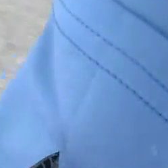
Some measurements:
Please estimate how far the spot at <20, 9> lies from the spot at <11, 59>. Measure in centimetres. Answer in a sentence.
=> The actual distance between the spot at <20, 9> and the spot at <11, 59> is close to 4.6 centimeters.
So how far away from us is the spot at <5, 55> in this picture, in centimetres? Answer in a sentence.
=> The estimated depth of the spot at <5, 55> from the camera is 28.7 centimeters.
Can you tell how far the spot at <20, 9> is from the camera, in centimetres? Answer in a sentence.
=> From the viewpoint of this photo, the spot at <20, 9> is 29.0 centimeters away.
How far into the scene is the spot at <4, 63>, counting from the camera, in centimetres? Answer in a sentence.
=> The picture puts the spot at <4, 63> at a depth of 28.6 centimeters.
Range to the spot at <26, 20>, in centimetres? Answer in a sentence.
=> Looking through the camera, the spot at <26, 20> is about 29.0 centimeters away.
Compute the depth of the spot at <11, 59> in camera coordinates. Measure in centimetres. Answer in a sentence.
=> In camera coordinates, the spot at <11, 59> has a depth of 28.7 centimeters.
Not the pixel distance, the real one: how far is the spot at <4, 63> from the spot at <26, 20>, in centimetres? Answer in a sentence.
=> The spot at <26, 20> lies at a distance from the spot at <4, 63> of about 4.5 centimeters.
